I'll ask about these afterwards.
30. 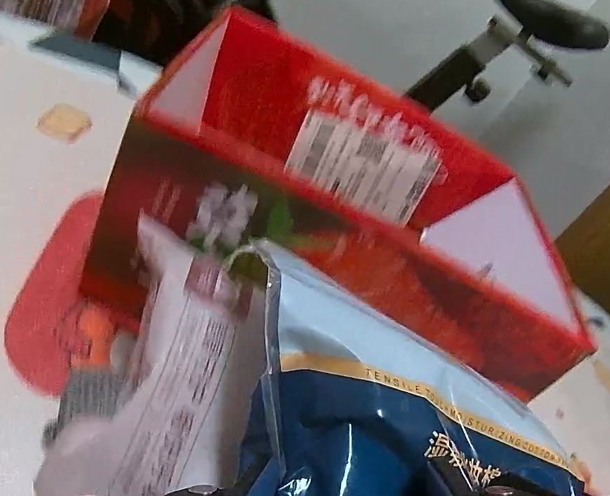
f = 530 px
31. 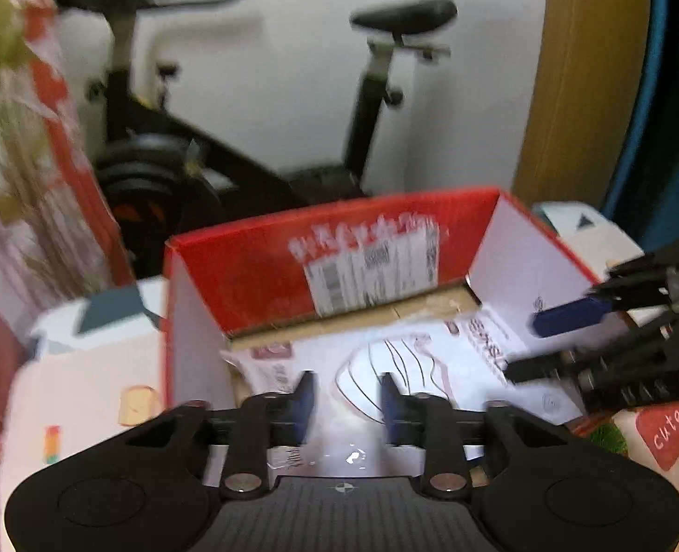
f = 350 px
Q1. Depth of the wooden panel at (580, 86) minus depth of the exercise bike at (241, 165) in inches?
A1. -11.7

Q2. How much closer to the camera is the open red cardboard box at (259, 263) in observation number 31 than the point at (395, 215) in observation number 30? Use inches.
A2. 8.9

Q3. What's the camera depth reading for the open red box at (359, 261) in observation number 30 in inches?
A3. 10.7

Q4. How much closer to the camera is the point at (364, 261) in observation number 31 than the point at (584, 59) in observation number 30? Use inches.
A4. 28.0

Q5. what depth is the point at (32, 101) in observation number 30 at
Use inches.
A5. 16.1

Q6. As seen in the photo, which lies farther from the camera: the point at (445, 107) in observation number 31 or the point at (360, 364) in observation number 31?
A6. point at (445, 107) in observation number 31

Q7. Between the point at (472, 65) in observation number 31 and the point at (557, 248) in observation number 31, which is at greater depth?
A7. point at (472, 65) in observation number 31

